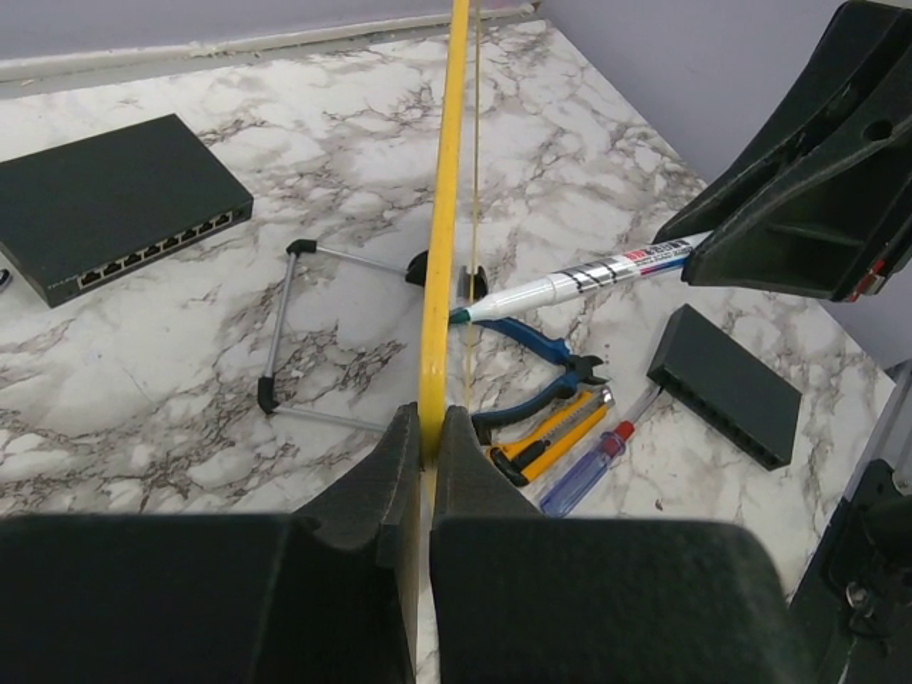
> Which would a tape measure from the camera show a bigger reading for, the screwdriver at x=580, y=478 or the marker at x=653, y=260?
the screwdriver
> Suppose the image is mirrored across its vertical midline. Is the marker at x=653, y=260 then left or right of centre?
left
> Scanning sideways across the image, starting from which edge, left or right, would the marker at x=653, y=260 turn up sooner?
right
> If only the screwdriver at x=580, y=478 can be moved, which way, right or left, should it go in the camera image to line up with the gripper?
left
